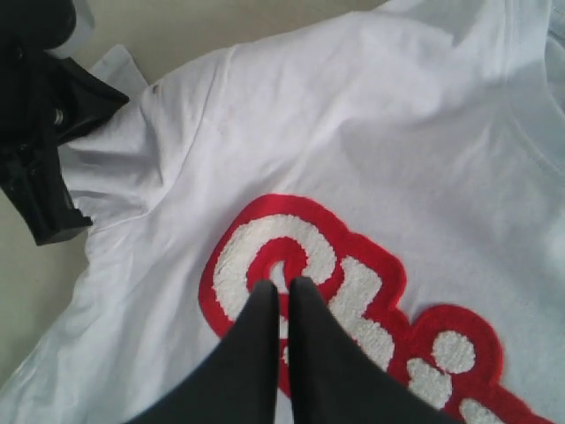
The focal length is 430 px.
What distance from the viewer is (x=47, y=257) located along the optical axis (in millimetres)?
307

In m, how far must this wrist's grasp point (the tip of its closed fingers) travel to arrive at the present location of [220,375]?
0.050

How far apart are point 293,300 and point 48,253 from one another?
265 millimetres

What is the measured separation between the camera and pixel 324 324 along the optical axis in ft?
0.298

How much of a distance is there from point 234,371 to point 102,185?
17.9cm

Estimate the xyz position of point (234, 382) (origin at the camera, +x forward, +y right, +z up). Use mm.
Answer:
(70, -7, -30)

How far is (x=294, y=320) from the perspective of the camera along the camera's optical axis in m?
0.093

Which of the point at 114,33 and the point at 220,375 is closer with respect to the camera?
the point at 220,375

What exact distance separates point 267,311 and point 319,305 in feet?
0.040

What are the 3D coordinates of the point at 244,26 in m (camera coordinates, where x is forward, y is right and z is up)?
(0.291, -0.025, 0.111)

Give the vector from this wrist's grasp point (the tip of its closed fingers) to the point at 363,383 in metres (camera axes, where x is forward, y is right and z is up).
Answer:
(-0.050, 0.012, 0.003)

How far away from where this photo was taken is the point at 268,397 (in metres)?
0.068

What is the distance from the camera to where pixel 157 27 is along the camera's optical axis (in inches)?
12.59

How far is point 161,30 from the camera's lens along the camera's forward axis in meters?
0.318

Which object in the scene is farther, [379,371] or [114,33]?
[114,33]

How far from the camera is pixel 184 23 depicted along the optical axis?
311 mm

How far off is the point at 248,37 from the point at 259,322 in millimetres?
236

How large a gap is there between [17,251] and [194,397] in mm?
310

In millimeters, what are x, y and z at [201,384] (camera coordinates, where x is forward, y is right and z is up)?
(69, -13, -30)

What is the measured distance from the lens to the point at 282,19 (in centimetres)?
28.1

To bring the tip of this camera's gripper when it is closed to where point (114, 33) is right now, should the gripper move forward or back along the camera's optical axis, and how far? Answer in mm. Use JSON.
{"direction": "forward", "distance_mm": 215}

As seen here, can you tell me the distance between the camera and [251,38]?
287mm
